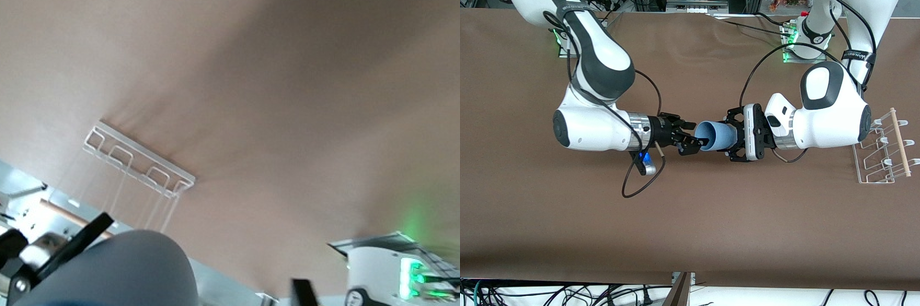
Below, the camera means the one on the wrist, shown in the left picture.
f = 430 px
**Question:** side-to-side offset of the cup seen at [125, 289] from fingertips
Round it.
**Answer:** Left 3 centimetres

